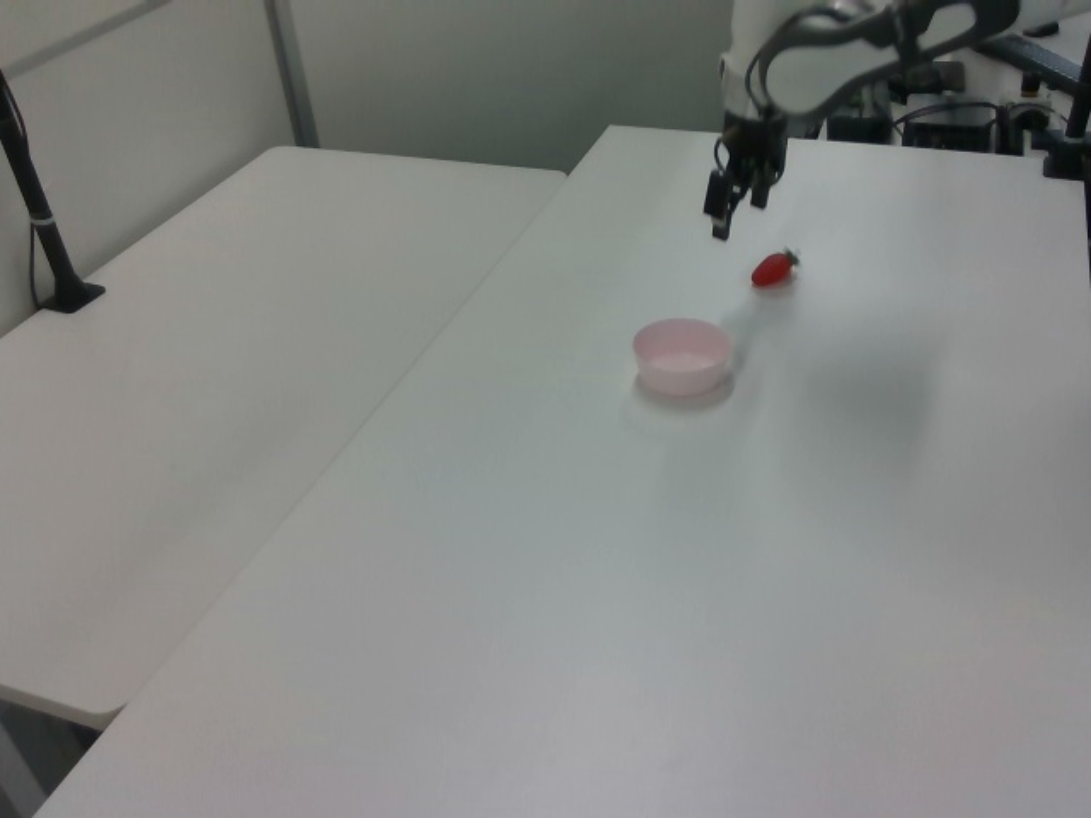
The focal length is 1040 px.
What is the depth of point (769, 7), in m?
1.109
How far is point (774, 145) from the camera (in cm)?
123.5
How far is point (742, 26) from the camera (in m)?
1.140
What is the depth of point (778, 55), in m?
1.047
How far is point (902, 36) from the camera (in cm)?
97.8
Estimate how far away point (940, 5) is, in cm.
95.0
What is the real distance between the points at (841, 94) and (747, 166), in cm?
22.9
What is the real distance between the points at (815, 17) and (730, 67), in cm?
14.7
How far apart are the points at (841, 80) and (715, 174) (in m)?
0.240
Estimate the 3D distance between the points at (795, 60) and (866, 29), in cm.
7.4
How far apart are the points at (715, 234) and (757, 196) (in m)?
0.100
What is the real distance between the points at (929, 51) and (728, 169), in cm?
31.4
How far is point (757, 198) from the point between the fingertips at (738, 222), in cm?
4.6
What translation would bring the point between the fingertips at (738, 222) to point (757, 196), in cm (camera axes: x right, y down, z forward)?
2.7, -3.6, 1.4
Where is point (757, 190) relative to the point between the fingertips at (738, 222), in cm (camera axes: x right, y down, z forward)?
2.6, -4.4, 0.8
